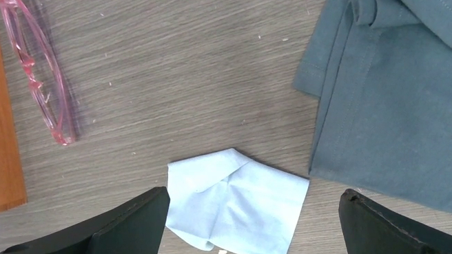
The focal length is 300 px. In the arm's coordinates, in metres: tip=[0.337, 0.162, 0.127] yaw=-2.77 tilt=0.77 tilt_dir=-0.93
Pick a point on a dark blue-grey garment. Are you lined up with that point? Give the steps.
Dark blue-grey garment: at (425, 66)
Spot straight below the gripper: (286, 162)
Gap right in the image ≈ 0.102 m
Gap up in the image ≈ 0.075 m
Image right, in the arm's axes = (cos(yaw), sin(yaw)) = (cos(-2.77), sin(-2.77)) = (-0.932, -0.363)
Image up, in the arm's axes = (-sin(yaw), cos(yaw)) = (0.363, -0.932)
Move = gap right × image right + gap up × image up = 0.102 × (-0.932, -0.363) + 0.075 × (0.363, -0.932) = (-0.068, -0.107) m
Goal = tip + move = (0.337, 0.162) + (-0.068, -0.107) = (0.269, 0.055) m
Distance to move = √((-0.068)² + (-0.107)²) = 0.127 m
Lined up (within 0.02 m)? 0.127 ≥ 0.02, so no
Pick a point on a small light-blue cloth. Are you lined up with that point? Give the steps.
Small light-blue cloth: at (237, 198)
Spot straight below the gripper: (286, 162)
Gap right in the image ≈ -0.044 m
Gap up in the image ≈ -0.033 m
Image right, in the arm's axes = (cos(yaw), sin(yaw)) = (cos(-2.77), sin(-2.77)) = (-0.932, -0.363)
Image up, in the arm's axes = (-sin(yaw), cos(yaw)) = (0.363, -0.932)
Move = gap right × image right + gap up × image up = -0.044 × (-0.932, -0.363) + (-0.033) × (0.363, -0.932) = (0.029, 0.047) m
Goal = tip + move = (0.337, 0.162) + (0.029, 0.047) = (0.366, 0.209) m
Distance to move = √(0.029² + 0.047²) = 0.055 m
Lined up (within 0.02 m)? 0.055 ≥ 0.02, so no
